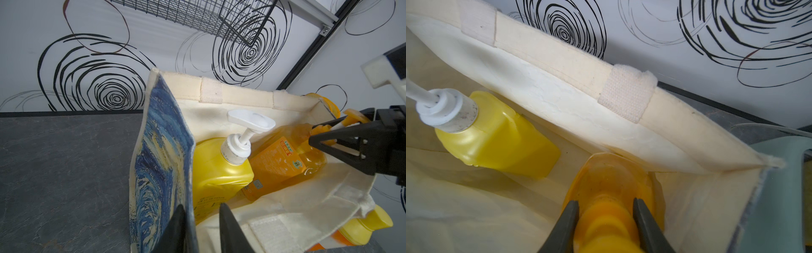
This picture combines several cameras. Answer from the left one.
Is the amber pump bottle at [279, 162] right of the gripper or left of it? Right.
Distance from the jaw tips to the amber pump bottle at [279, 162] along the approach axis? 15.3 centimetres.
